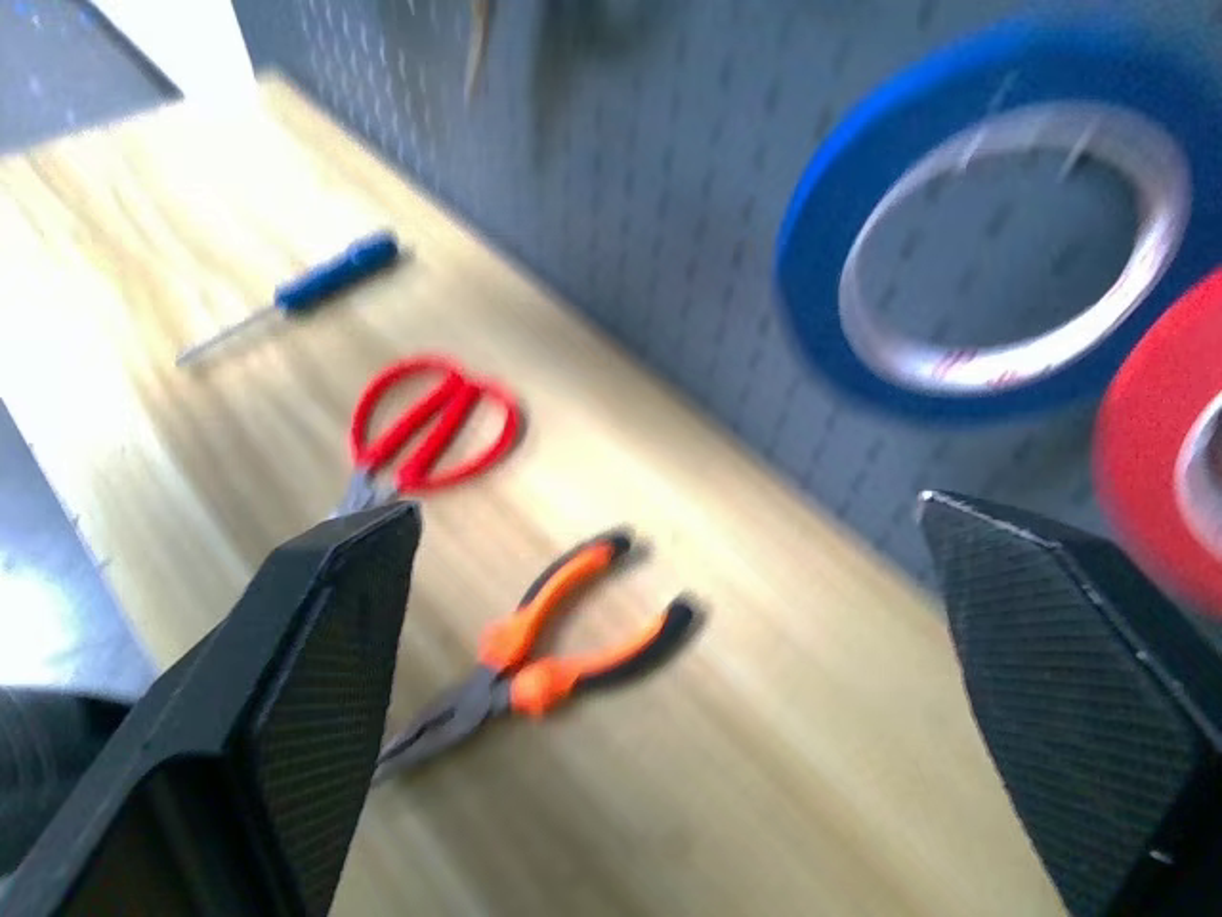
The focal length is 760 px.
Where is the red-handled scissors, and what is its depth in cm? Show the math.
Pixel: (430, 421)
Edges: (349, 443), (513, 399)
Span in the image = √((513 - 349)² + (443 - 399)²) = 170 px
Actual span ≈ 9.1 cm
Depth = focal length × actual span / span in the image = 760 × 9.1 / 170 = 40.7 cm
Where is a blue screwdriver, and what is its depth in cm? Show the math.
Pixel: (371, 253)
Edges: (180, 366), (396, 239)
Span in the image = √((396 - 180)² + (366 - 239)²) = 251 px
Actual span ≈ 15.3 cm
Depth = focal length × actual span / span in the image = 760 × 15.3 / 251 = 46.3 cm
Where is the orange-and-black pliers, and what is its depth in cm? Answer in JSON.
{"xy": [510, 682], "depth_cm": 32.8}
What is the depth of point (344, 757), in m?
0.076
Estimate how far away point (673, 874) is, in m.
0.290
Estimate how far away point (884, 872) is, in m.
0.293
